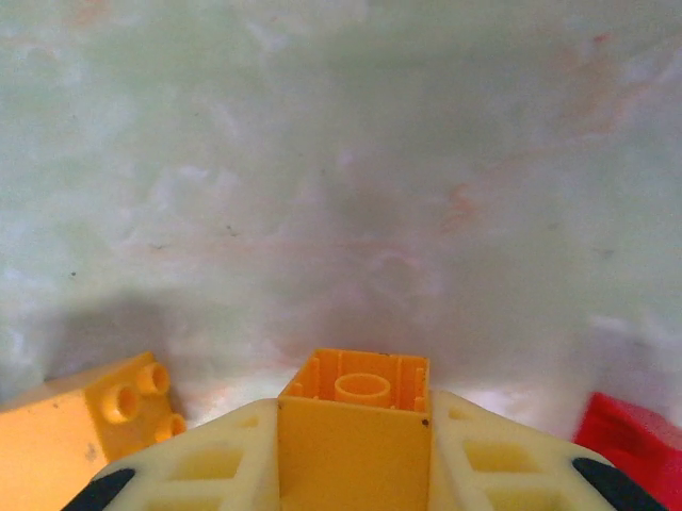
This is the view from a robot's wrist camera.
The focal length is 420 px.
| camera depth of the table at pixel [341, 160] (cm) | 11.8 |
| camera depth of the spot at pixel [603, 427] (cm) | 11.0 |
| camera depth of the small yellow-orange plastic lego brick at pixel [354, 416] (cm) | 7.8 |
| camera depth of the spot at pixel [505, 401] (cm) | 12.1 |
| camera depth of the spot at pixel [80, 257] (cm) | 12.6 |
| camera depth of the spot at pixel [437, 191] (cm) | 11.7 |
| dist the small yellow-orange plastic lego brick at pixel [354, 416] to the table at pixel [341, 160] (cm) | 7.0 |
